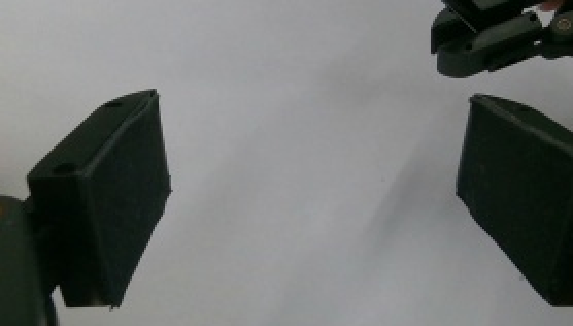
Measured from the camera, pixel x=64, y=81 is 241 mm away.
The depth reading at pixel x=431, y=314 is 204 mm.
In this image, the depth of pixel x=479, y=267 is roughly 227 mm.
